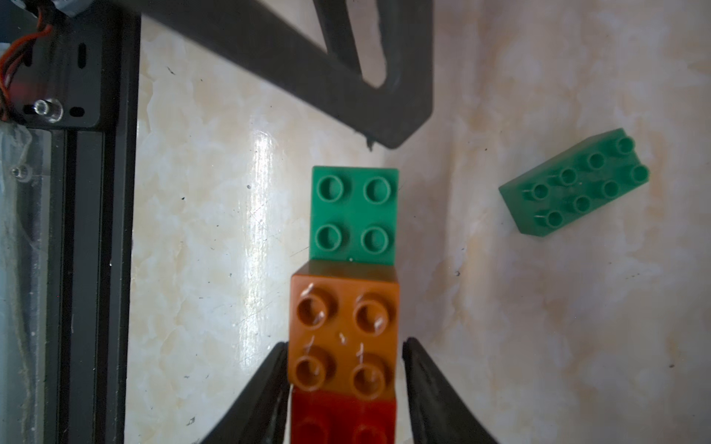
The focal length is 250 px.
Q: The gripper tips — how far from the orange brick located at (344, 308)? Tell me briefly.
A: Measured at the fingertips, my distance to the orange brick located at (344, 308) is 3 centimetres.
